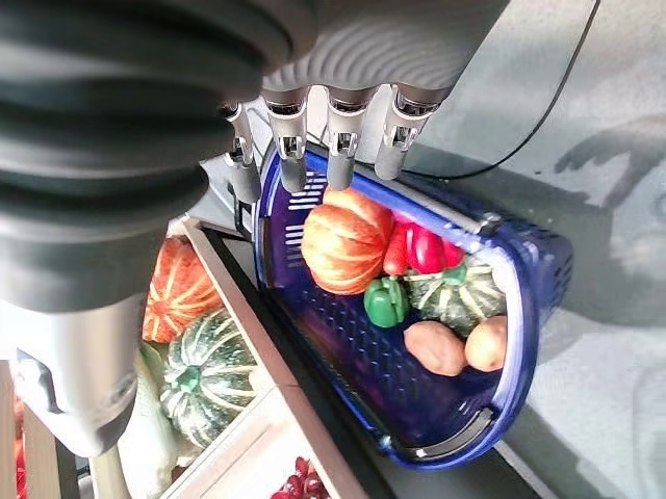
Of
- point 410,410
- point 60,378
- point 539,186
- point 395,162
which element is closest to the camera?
point 60,378

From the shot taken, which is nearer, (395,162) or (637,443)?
(395,162)

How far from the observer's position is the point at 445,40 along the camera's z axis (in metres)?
0.080

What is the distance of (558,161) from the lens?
515 millimetres

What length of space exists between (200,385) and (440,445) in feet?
1.141

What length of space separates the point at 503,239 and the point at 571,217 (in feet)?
1.154

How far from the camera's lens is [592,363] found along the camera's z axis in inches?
21.02

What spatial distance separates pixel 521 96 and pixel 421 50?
23.75 inches

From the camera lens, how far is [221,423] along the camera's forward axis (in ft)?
1.595

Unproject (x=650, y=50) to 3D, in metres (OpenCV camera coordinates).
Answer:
(0.446, -0.293, 0.427)

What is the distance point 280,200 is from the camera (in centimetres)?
58.4

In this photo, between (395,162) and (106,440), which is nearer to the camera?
(106,440)

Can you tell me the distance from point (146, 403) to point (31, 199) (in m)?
0.617

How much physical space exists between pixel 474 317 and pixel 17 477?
752 mm

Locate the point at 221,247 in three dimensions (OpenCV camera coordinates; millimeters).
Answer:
(-199, -44, 685)

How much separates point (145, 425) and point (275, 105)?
22.93 inches

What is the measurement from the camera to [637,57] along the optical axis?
17.26 inches

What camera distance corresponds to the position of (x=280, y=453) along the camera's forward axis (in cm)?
53.5

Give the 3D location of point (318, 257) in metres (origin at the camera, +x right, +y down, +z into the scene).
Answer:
(0.003, -0.018, 0.511)

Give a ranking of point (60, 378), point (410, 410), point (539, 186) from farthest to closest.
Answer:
point (539, 186)
point (410, 410)
point (60, 378)

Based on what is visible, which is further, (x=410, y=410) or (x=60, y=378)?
(x=410, y=410)

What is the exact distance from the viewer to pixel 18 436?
0.565 m

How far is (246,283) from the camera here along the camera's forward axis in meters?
0.610
